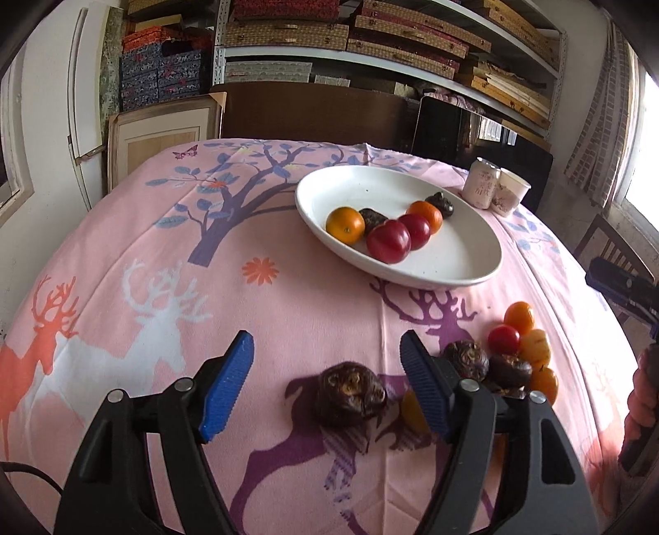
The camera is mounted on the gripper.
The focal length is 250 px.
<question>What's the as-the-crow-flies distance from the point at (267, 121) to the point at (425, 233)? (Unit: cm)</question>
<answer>Roughly 101.9 centimetres.</answer>
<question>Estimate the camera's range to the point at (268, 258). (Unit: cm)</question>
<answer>Roughly 23.3 centimetres.</answer>
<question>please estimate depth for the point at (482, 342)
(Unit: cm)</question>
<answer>Roughly 19.0 centimetres.</answer>
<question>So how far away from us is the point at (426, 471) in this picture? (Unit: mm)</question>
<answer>Roughly 112 millimetres.</answer>
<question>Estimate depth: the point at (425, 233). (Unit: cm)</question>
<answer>Roughly 24.3 centimetres.</answer>
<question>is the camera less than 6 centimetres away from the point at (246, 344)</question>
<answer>No.</answer>
